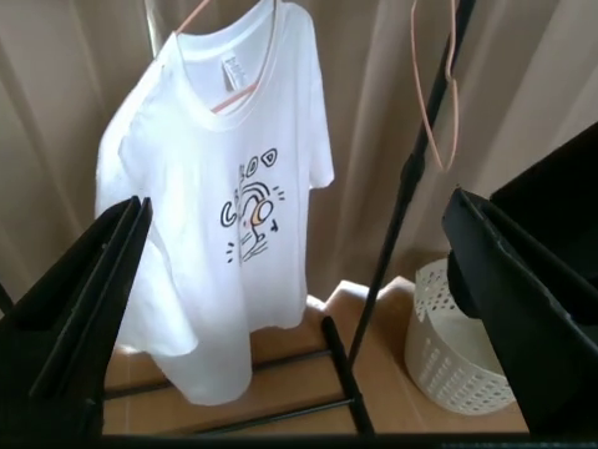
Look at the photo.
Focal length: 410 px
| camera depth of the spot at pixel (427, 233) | 52.7 in |
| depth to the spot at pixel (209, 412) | 46.0 in |
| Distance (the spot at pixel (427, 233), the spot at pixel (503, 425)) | 23.6 in |
